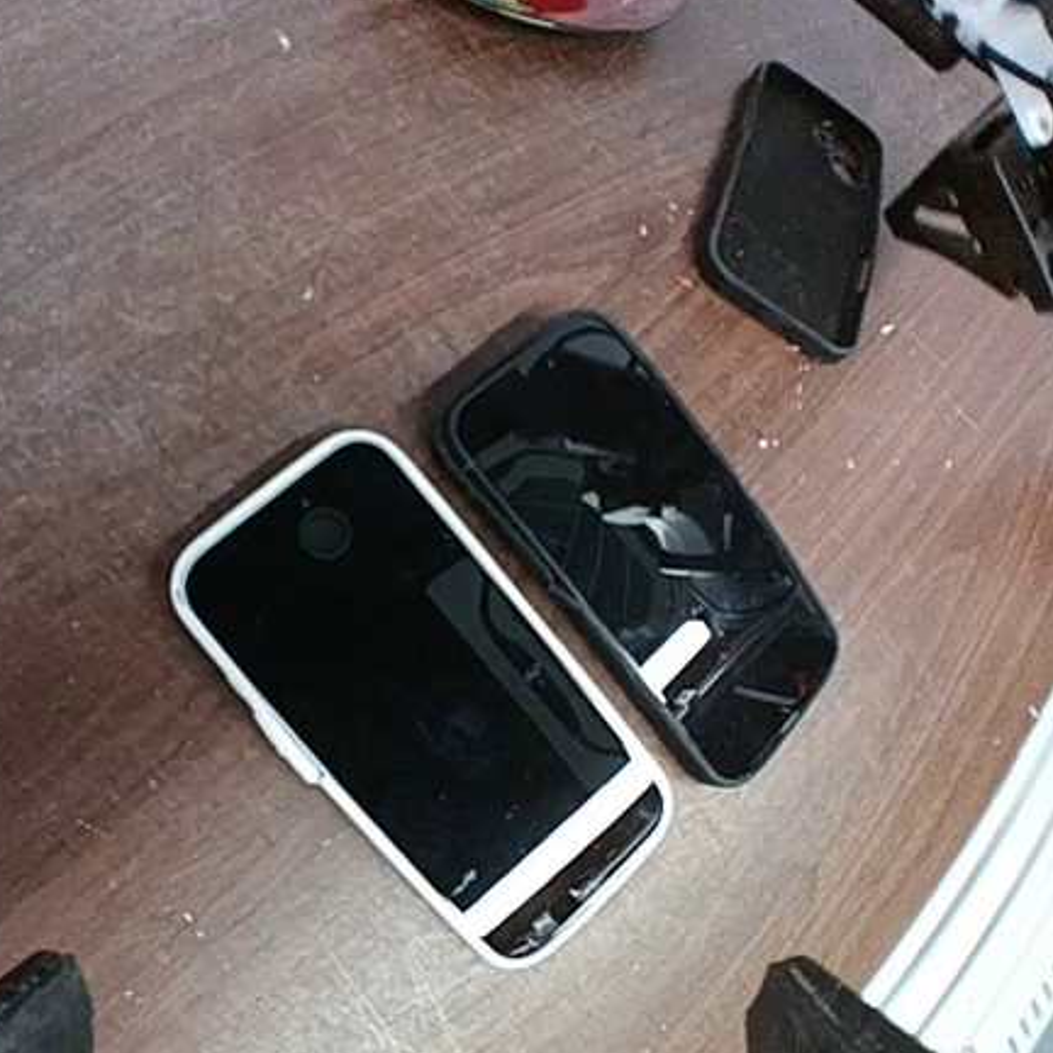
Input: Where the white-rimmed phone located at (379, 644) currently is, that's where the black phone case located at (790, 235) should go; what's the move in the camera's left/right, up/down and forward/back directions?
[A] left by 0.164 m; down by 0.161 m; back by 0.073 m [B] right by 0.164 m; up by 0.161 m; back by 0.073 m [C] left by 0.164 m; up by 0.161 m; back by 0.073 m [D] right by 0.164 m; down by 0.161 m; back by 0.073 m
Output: A
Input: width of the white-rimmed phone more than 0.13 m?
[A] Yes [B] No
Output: B
